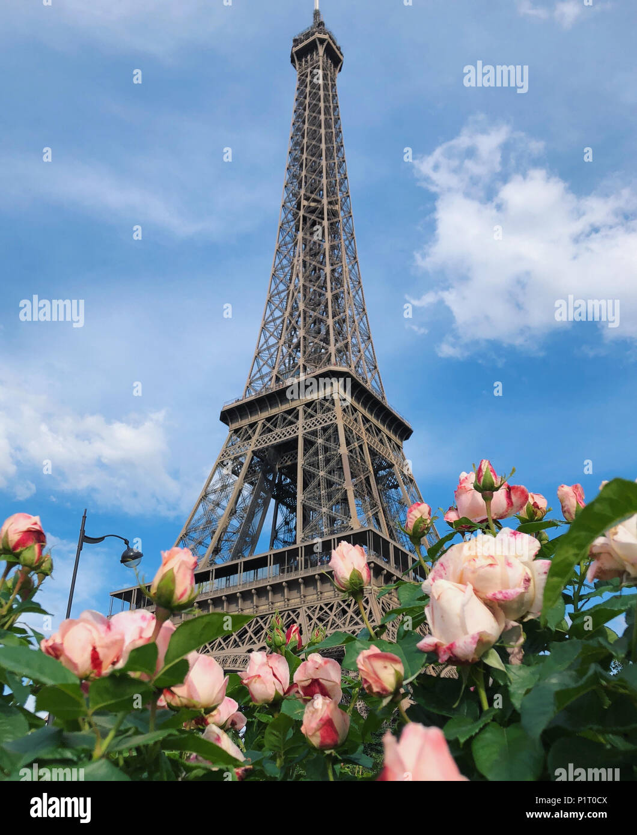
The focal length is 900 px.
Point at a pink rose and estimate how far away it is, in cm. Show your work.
Pixel: (497, 571)
Edges: (441, 558), (544, 582)
Size in the image = √((544 − 441)² + (582 − 558)²) = 106 px
True size ≈ 7.4 cm
Distance = focal length × true size ÷ size in the image = 900 × 7.4 ÷ 106 = 62.8 cm
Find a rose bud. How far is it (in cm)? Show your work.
Pixel: (459, 624)
Edges: (431, 582), (482, 655)
Size in the image = √((482 − 431)² + (655 − 582)²) = 89 px
True size ≈ 5.8 cm
Distance = focal length × true size ÷ size in the image = 900 × 5.8 ÷ 89 = 58.7 cm
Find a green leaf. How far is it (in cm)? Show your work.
Pixel: (199, 636)
Edges: (158, 676), (253, 614)
Size in the image = √((253 − 158)² + (676 − 614)²) = 113 px
True size ≈ 7.3 cm
Distance = focal length × true size ÷ size in the image = 900 × 7.3 ÷ 113 = 58.1 cm
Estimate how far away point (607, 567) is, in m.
0.639
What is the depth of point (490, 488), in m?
0.869
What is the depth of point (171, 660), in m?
0.582
